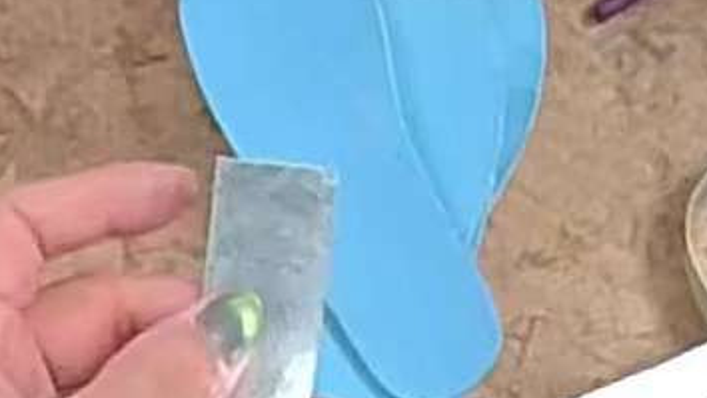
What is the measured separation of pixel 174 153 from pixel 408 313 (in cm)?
14.9

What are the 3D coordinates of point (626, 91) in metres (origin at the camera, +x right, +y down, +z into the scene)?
(0.132, -0.052, 0.687)

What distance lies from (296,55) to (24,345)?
1.179 ft

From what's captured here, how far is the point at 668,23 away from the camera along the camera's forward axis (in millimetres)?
693

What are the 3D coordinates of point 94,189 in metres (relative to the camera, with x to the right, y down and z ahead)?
(-0.057, -0.002, 0.309)

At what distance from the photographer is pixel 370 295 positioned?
0.615 meters

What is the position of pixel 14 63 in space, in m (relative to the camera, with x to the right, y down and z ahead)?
(-0.166, -0.066, 0.689)

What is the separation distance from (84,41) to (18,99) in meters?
0.043

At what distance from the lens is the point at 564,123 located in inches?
26.91

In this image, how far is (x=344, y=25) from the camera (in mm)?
631

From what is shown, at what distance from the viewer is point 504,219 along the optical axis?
2.202 feet

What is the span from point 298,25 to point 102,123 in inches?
4.51

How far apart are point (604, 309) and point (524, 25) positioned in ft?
0.449

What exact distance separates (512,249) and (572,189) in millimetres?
41

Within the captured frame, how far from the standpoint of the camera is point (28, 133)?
68.1 centimetres

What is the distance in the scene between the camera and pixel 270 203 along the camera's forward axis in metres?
0.309

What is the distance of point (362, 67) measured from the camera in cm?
62.7

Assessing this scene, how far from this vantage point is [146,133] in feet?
2.232
